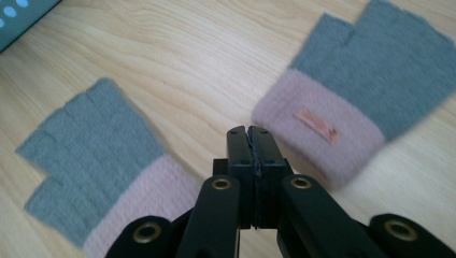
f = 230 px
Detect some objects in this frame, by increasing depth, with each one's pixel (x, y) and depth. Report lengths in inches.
1. gray pink fingerless glove: [351, 90]; 6.9 in
2. gray pink fingerless glove: [107, 171]; 6.9 in

